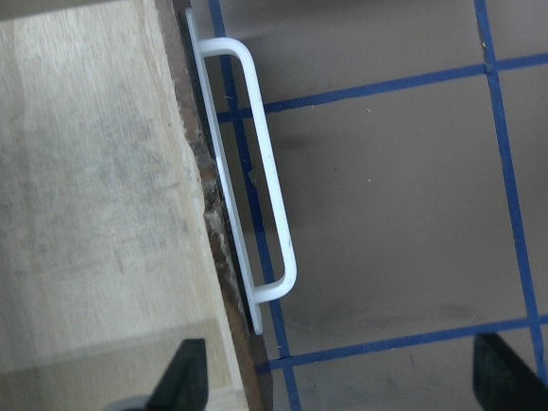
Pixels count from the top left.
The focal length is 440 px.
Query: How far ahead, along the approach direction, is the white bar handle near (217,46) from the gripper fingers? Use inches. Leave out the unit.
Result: 4.7
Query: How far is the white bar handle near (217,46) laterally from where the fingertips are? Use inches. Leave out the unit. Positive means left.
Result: 2.6
